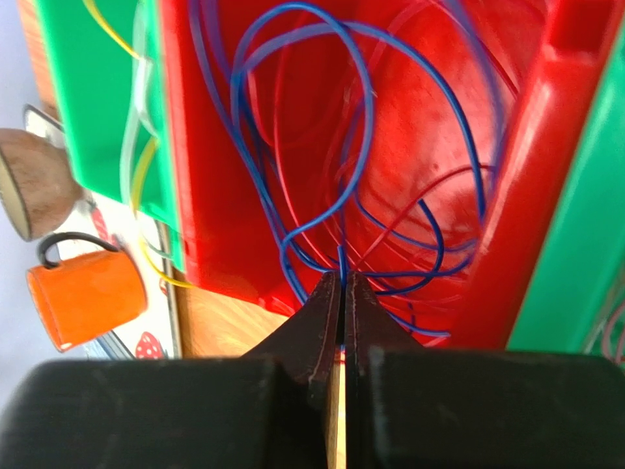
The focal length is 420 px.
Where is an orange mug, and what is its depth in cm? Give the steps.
Position in the image: (85, 288)
Opposite edges: (34, 303), (132, 260)
Size in pixels = sqrt((132 - 34)^2 + (303 - 260)^2) = 107 px
Physical size ≈ 11.0 cm
Distance from the camera = focal length * physical size / size in pixels = 420 * 11.0 / 107 = 43.2 cm
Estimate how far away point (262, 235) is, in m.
0.17
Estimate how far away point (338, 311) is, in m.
0.10
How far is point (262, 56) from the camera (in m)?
0.14
